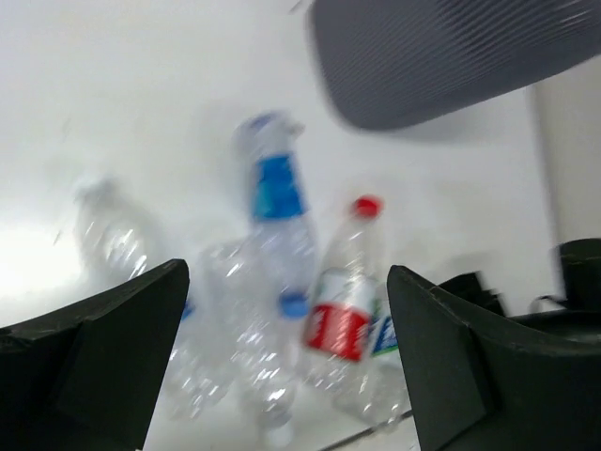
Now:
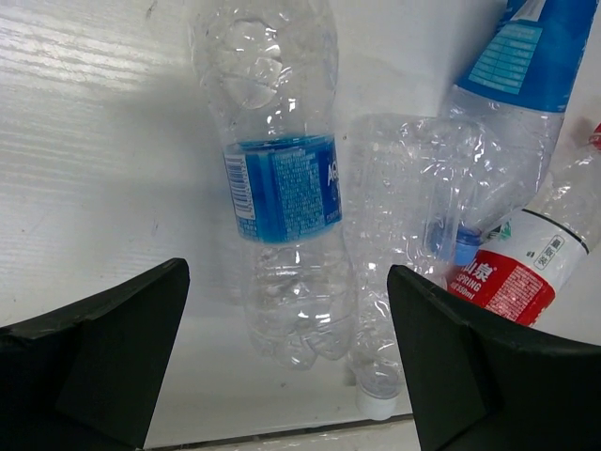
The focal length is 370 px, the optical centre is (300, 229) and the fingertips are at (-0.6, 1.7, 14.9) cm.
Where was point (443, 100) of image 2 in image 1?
[251, 224]
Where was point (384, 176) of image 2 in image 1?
[228, 281]
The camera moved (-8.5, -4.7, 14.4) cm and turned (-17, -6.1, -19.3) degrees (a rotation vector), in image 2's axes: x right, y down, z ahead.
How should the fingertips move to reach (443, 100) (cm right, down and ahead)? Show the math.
In image 1: (251, 224)
Lens distortion: small
With the camera's turn undone = (251, 224) rotated by (17, 6.1, 19.3) degrees = (312, 103)
Parallax in x = 312 - 443 = -131 px
Pixels from centre = 312 - 300 = 12 px
Depth = (focal length * move right - pixels from centre * move ahead) / parallax = (370 * (-8.5) - 12 * 14.4) / (-131) = (-3145 - 172.8) / (-131) = -3317.8 / (-131) = 25.3 cm
Right of the camera = (x - centre x) * depth / focal length = (443 - 300) * 25.3 / 370 = 9.8 cm
Down from the camera = (y - centre y) * depth / focal length = (100 - 229) * 25.3 / 370 = -8.8 cm
Offset = (right, down, depth) - fingertips = (9.8, -8.8, 25.3) - (-0.6, 1.7, 14.9) = (10.4, -10.5, 10.4) cm
Between the fingers? no
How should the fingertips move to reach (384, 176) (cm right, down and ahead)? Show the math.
In image 1: (228, 281)
Lens distortion: small
With the camera's turn undone = (228, 281) rotated by (17, 6.1, 19.3) degrees = (273, 152)
Parallax in x = 273 - 384 = -111 px
Pixels from centre = 273 - 300 = -27 px
Depth = (focal length * move right - pixels from centre * move ahead) / parallax = (370 * (-8.5) - (-27) * 14.4) / (-111) = (-3145 - (-388.8)) / (-111) = -2756.2 / (-111) = 24.8 cm
Right of the camera = (x - centre x) * depth / focal length = (384 - 300) * 24.8 / 370 = 5.6 cm
Down from the camera = (y - centre y) * depth / focal length = (176 - 229) * 24.8 / 370 = -3.6 cm
Offset = (right, down, depth) - fingertips = (5.6, -3.6, 24.8) - (-0.6, 1.7, 14.9) = (6.2, -5.3, 9.9) cm
Between the fingers? no
